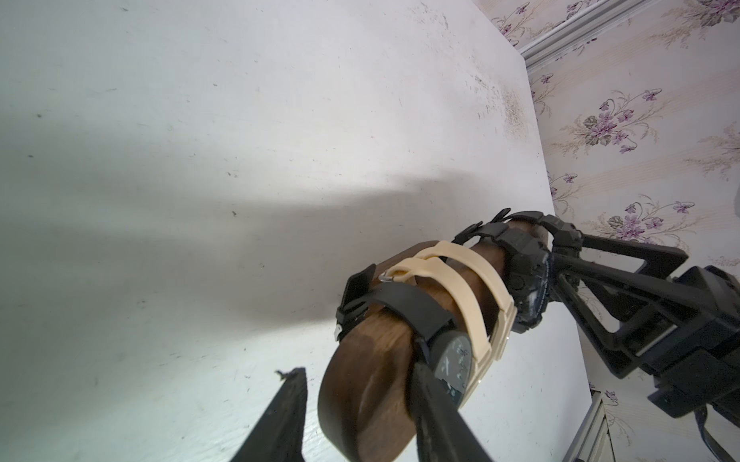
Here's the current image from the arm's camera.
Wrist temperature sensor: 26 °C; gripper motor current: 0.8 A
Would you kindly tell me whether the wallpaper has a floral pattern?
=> Yes, it does.
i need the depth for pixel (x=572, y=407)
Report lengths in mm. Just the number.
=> 475
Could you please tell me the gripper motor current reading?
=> It is 0.8 A.
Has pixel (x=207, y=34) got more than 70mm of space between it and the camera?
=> yep
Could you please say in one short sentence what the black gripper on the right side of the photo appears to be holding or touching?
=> It appears to be touching a black-strapped watch at the far end of the wooden holder.
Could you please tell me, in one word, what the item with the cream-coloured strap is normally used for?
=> Timekeeping
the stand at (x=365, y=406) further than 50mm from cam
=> yep
